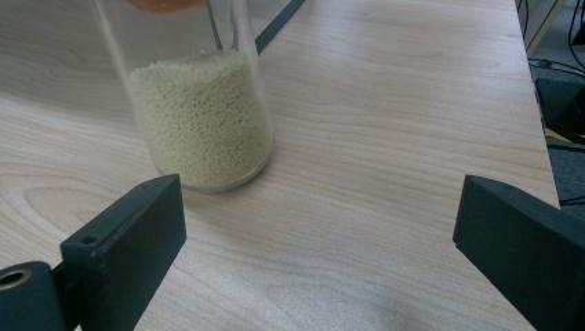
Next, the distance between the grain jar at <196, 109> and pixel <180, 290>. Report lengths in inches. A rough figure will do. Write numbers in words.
two inches
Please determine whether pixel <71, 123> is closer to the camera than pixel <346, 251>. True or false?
false
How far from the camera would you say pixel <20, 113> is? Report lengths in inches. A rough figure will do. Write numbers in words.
six inches
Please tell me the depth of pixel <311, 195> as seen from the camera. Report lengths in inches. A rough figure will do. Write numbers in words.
five inches
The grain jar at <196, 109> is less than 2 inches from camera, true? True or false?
false
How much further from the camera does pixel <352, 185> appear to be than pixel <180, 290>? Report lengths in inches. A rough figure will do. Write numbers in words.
one inch
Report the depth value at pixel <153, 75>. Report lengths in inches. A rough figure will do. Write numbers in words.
three inches
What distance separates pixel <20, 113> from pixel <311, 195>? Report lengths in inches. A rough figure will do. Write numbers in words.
six inches
